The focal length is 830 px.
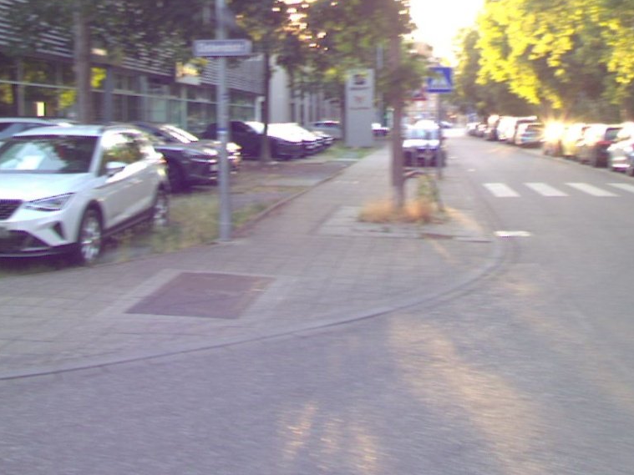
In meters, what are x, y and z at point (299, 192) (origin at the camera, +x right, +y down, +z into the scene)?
(-0.40, -1.00, 18.95)

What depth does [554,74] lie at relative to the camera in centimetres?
4742

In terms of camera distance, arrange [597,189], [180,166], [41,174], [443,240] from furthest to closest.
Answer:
[597,189] → [180,166] → [443,240] → [41,174]

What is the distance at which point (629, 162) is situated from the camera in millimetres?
24296

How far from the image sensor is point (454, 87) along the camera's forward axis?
77.4 ft

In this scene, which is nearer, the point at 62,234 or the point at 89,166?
the point at 62,234

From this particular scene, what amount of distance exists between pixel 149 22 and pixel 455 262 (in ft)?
28.2

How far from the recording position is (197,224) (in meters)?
11.9

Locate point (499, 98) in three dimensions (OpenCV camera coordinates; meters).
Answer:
(16.94, -12.47, 76.51)

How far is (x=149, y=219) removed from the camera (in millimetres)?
11232

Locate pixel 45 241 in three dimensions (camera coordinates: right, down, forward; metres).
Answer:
(-2.78, 0.04, 8.58)

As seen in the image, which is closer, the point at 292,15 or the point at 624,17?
the point at 292,15

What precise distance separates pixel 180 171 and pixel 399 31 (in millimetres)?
6461

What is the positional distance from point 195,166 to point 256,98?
33000mm

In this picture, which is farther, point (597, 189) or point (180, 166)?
point (597, 189)

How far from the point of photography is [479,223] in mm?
13796

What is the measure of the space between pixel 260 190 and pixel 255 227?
7071mm

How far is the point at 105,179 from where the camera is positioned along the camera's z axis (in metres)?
9.70

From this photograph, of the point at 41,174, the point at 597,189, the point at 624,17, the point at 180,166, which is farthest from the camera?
the point at 624,17

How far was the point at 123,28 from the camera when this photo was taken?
15032mm

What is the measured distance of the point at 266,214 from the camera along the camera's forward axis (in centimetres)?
1415

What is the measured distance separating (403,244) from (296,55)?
49.7 feet

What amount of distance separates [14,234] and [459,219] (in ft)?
25.1
